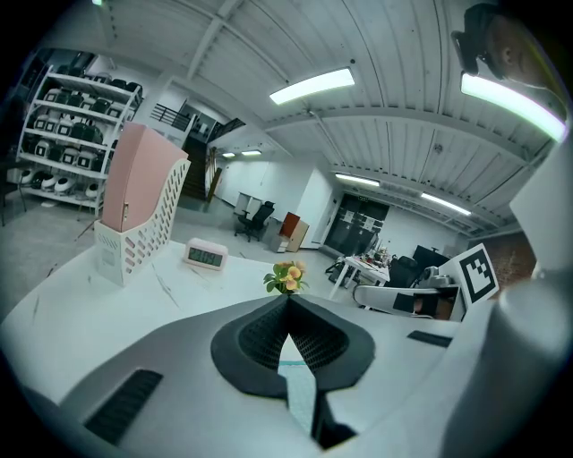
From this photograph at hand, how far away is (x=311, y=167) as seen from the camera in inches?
134.94

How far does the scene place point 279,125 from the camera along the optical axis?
8.272 feet

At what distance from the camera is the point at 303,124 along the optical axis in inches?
89.93

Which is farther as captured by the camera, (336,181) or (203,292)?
(336,181)

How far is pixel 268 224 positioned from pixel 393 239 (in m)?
3.950

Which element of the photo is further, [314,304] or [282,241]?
[282,241]

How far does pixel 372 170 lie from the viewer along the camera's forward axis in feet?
10.258

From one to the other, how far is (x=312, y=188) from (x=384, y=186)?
7.396 feet

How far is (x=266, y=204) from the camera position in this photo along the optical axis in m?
3.538

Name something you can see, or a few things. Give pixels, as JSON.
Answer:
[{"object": "pouch", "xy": [294, 377]}]

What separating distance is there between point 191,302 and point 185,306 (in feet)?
0.054

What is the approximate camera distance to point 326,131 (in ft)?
7.414

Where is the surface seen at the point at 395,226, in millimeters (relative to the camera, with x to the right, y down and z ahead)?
(3524, -78, 3728)

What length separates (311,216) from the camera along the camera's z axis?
3943 millimetres

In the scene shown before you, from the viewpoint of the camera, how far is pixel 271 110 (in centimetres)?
231.1

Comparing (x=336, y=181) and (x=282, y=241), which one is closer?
(x=282, y=241)

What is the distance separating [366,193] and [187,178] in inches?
235.00

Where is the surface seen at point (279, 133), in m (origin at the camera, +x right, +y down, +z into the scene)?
(-0.197, -2.494, 3.087)
